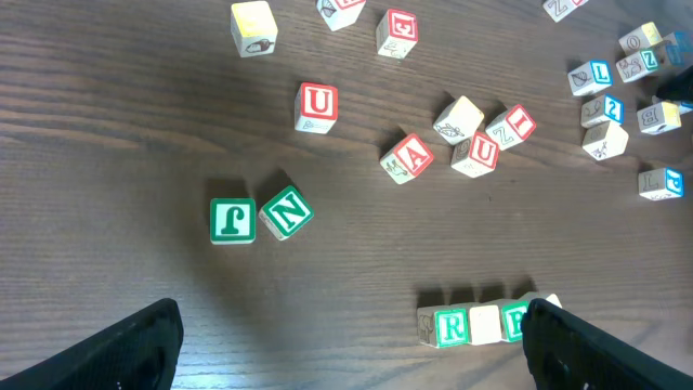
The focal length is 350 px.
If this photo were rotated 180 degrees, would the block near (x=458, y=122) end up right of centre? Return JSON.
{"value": "no"}

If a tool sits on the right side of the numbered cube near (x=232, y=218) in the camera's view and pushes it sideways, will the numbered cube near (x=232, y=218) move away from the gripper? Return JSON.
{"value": "yes"}

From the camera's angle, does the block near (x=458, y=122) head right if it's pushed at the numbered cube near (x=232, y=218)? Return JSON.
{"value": "no"}

